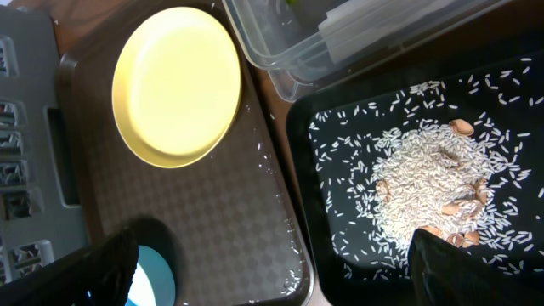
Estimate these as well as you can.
- How should I move, left or right, to get my gripper in line with the black tray at pixel (354, 291)?
[1] left
[2] right
- 2
- Would the black tray at pixel (354, 291) remain out ahead of the end effector after it moves 2.2 inches forward?
[1] Yes
[2] No
- 1
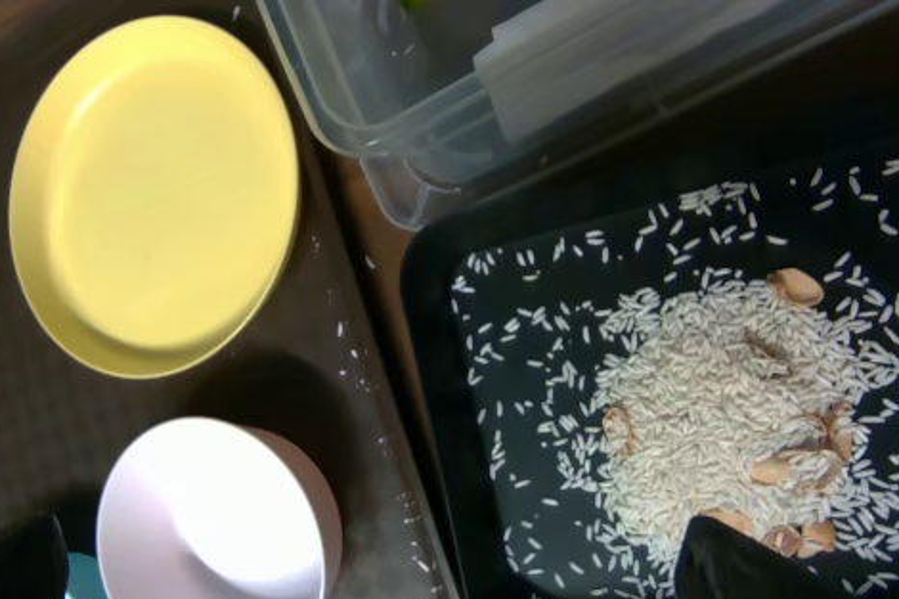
- How should I move, left or right, to get my gripper in line with the black tray at pixel (855, 134)?
[1] left
[2] right
- 2
- Would the black tray at pixel (855, 134) remain out ahead of the end effector after it moves 8 inches forward?
[1] Yes
[2] No
- 2
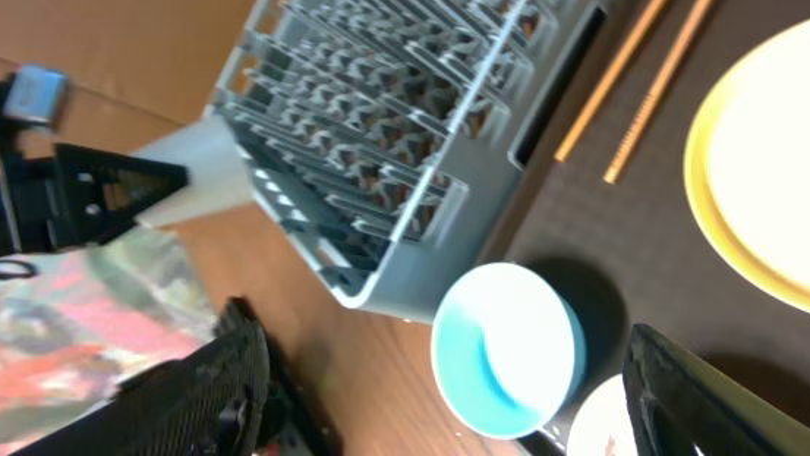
- How should I move, left or right, to get my gripper in line with the plate at pixel (800, 147)?
[1] left
[2] right
- 2
- Would the bowl at pixel (507, 336) remain out ahead of the end effector after it moves 4 inches forward?
[1] No
[2] Yes
- 2
